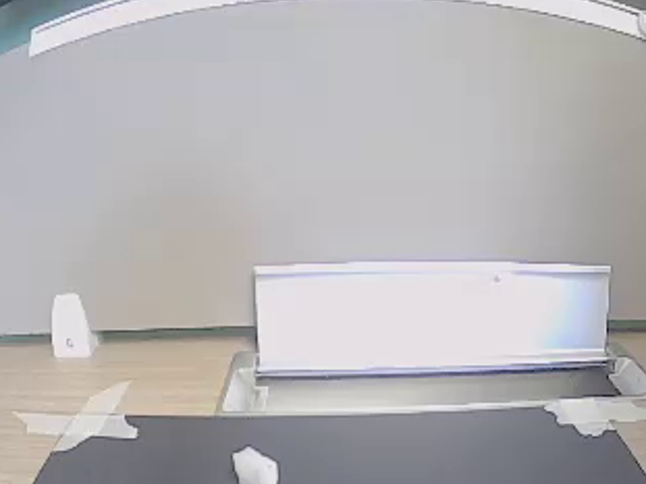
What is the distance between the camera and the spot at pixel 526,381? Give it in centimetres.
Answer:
47.6 centimetres
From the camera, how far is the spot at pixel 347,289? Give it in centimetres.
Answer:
48.6 centimetres
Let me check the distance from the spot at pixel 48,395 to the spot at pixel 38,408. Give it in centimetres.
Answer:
2.4 centimetres
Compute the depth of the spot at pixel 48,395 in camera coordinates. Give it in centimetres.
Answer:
43.0 centimetres
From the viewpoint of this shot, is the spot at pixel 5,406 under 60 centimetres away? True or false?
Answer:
true
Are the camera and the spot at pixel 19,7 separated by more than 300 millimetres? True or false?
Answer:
true
